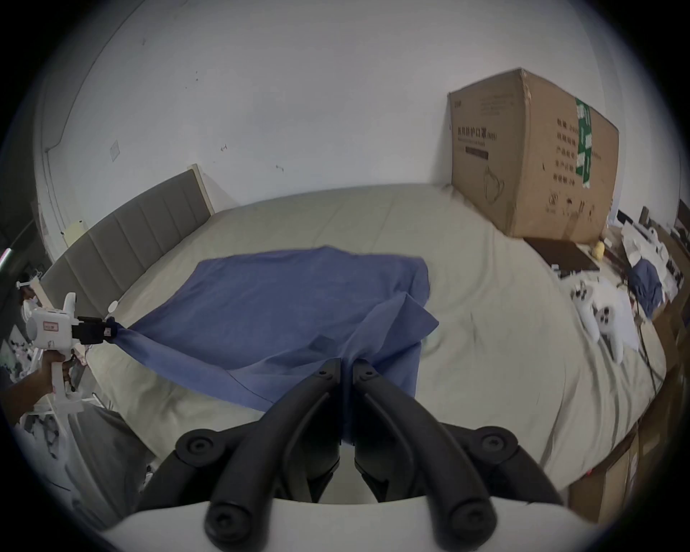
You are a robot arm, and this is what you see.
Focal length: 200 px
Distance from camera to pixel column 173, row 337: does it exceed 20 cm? yes
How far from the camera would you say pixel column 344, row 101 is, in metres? 0.754
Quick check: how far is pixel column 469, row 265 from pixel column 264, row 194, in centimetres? 115.1
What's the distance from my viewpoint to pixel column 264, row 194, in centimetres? 112.0
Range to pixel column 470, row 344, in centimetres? 26.0
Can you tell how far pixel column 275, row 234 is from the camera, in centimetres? 65.9
